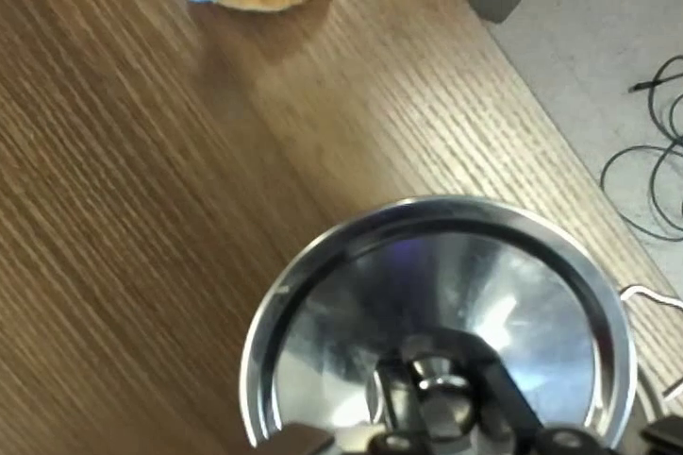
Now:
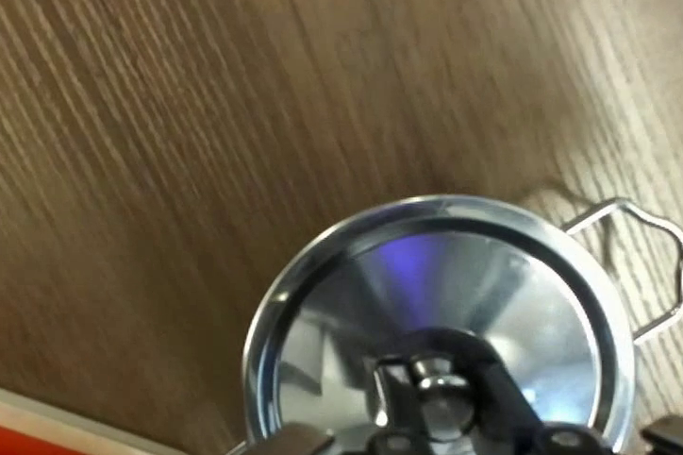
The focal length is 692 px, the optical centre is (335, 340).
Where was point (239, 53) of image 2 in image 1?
[252, 308]
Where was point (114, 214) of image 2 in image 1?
[173, 451]
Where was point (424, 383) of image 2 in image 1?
moved
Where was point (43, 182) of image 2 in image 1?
[112, 438]
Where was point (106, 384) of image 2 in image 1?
out of view
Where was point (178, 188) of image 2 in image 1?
[222, 420]
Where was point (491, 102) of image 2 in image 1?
hidden
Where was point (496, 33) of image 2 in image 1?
hidden
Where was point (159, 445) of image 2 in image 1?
out of view
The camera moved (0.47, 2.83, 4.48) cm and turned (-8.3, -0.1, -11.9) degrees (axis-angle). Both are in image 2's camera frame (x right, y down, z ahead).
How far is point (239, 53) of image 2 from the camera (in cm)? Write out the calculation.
In image 1: (252, 308)
Lens distortion: small
Without the rotation = (252, 308) rotated by (8.3, 0.1, 11.9) degrees = (271, 190)
Disparity in y = 190 − 53 = 137 px
Pixels from centre = 190 − 340 = -150 px
Depth = (focal length × move down − pixels from centre × move ahead) / disparity = (692 × 2.83 − (-150) × 4.48) / 137 = (1958.36 − (-672)) / 137 = 2630.36 / 137 = 19.2 cm
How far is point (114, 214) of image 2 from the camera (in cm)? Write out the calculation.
In image 1: (173, 451)
Lens distortion: small
Without the rotation = (173, 451) rotated by (8.3, 0.1, 11.9) degrees = (167, 315)
Disparity in y = 315 − 214 = 101 px
Pixels from centre = 315 − 340 = -25 px
Depth = (focal length × move down − pixels from centre × move ahead) / disparity = (692 × 2.83 − (-25) × 4.48) / 101 = (1958.36 − (-112)) / 101 = 2070.36 / 101 = 20.5 cm
